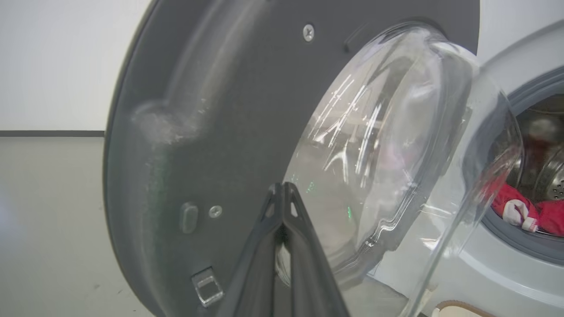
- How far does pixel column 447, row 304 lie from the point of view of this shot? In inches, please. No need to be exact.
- 19 inches
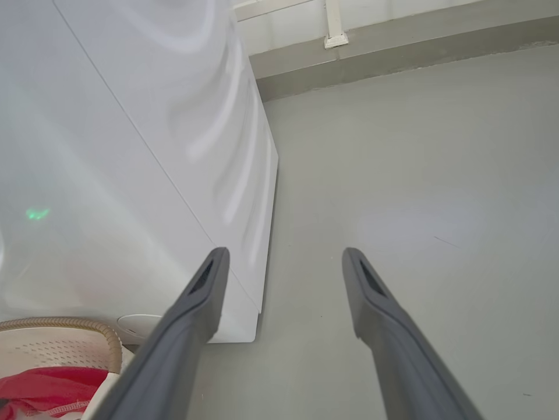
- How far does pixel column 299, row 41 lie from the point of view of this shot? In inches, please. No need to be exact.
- 43 inches
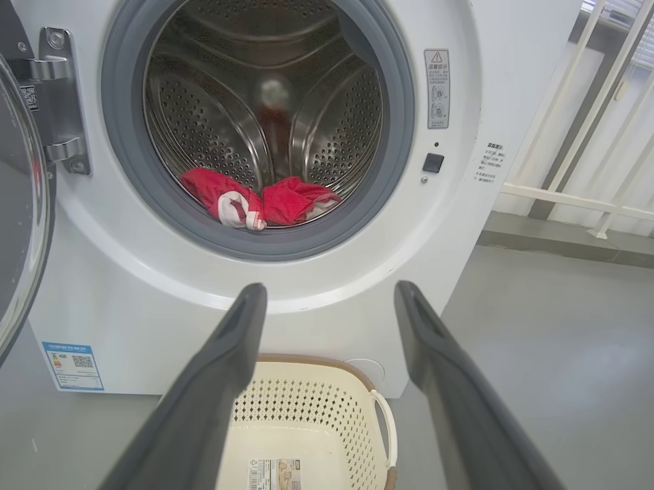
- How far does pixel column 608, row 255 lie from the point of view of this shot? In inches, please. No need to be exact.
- 59 inches
